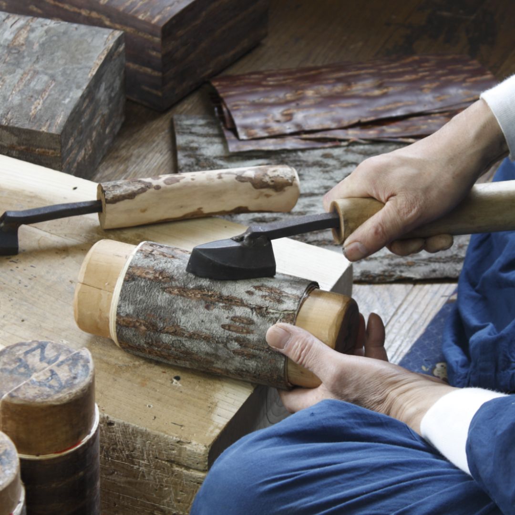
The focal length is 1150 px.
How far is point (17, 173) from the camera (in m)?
0.865
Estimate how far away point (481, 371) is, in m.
0.789
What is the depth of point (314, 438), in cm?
66.6
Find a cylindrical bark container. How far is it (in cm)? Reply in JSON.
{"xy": [204, 314], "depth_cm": 70.8}
